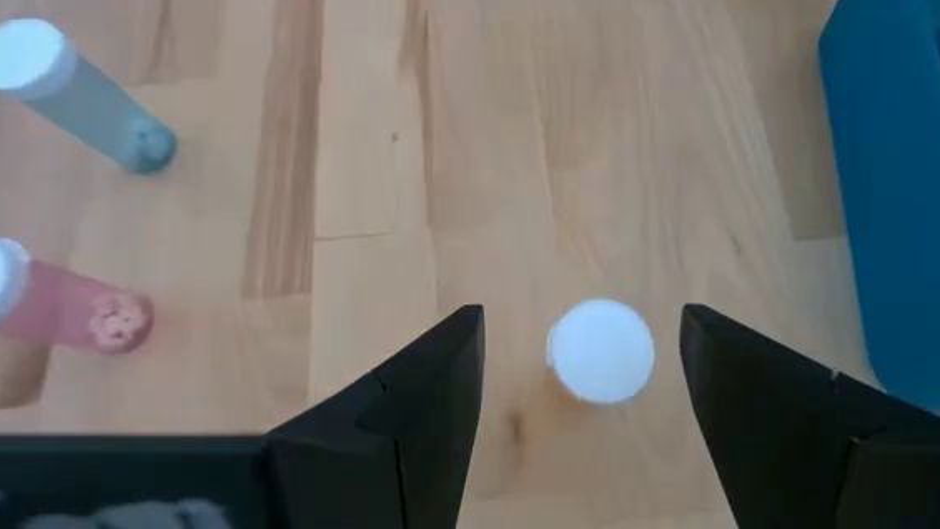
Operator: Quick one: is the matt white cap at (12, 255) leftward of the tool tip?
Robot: Yes.
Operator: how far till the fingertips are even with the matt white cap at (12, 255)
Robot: Measured along the approach axis, the fingertips are short of the matt white cap at (12, 255) by 38 mm.
